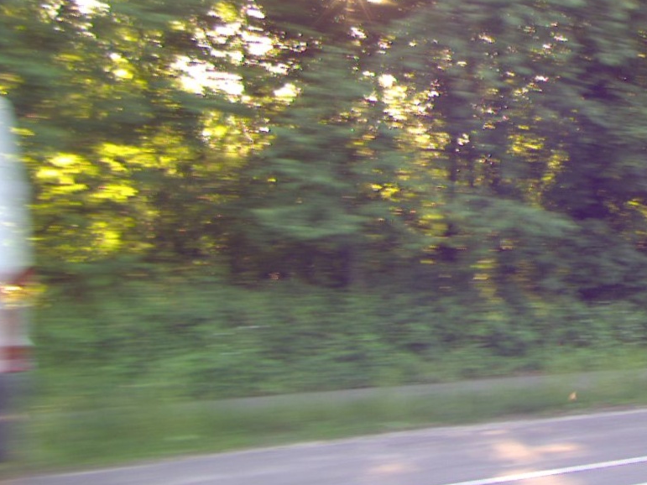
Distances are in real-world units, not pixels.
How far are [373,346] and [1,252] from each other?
7622 mm

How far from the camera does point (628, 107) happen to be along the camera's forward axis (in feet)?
44.9

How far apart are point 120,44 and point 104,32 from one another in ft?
7.70

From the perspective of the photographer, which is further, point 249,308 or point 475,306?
point 475,306

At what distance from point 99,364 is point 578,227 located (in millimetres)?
8486

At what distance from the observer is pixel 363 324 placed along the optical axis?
1278 centimetres

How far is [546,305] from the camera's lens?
14.0m

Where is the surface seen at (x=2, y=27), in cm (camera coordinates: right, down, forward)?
(-387, -258, 1150)

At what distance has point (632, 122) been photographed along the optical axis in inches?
512

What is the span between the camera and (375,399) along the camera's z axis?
8669mm

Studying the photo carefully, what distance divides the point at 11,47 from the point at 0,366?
7.53 metres

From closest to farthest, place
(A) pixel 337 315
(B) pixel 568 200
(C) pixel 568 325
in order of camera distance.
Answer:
(A) pixel 337 315, (C) pixel 568 325, (B) pixel 568 200

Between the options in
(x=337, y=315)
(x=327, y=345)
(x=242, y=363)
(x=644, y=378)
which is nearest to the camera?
(x=644, y=378)

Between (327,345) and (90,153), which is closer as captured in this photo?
(327,345)

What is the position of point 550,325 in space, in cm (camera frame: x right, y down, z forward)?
(388, 139, 1379)

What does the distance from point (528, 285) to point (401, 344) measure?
12.3ft

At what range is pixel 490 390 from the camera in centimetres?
924

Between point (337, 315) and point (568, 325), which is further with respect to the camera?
point (568, 325)

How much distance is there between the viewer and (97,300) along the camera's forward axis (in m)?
12.7

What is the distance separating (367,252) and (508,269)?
283 cm

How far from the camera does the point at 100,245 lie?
43.4 ft

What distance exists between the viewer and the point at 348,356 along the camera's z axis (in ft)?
39.4

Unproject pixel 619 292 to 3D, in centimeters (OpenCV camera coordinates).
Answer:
(569, 93, 1521)
